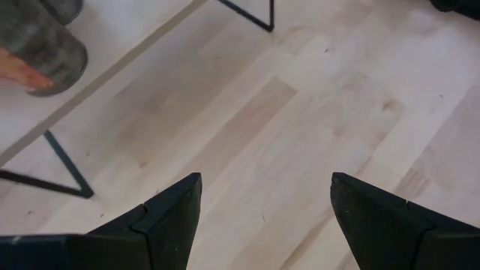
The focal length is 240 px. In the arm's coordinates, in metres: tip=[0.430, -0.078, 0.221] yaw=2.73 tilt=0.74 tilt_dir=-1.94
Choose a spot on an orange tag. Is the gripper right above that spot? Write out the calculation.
Orange tag: pixel (17, 72)
Spot straight below the gripper: (258, 217)
Gap right in the image: about -0.210 m
Gap up in the image: about 0.111 m
Image right, in the arm's axes = (cos(yaw), sin(yaw)) = (cos(2.73), sin(2.73)) = (-0.916, 0.400)
Image up, in the arm's axes = (-sin(yaw), cos(yaw)) = (-0.400, -0.916)
Move = gap right * image right + gap up * image up = -0.210 * (-0.916, 0.400) + 0.111 * (-0.400, -0.916) = (0.148, -0.186) m
New position = tip + move = (0.430, -0.078) + (0.148, -0.186) = (0.578, -0.264) m
Length of the move = sqrt(0.148^2 + (-0.186)^2) = 0.238 m
Lined up (within 0.02 m)? 0.238 >= 0.02, so no
